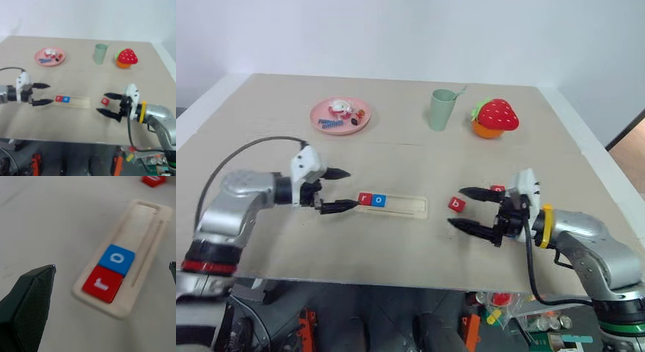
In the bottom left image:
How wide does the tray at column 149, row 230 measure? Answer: roughly 0.066 m
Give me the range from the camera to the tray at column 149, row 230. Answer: roughly 0.219 m
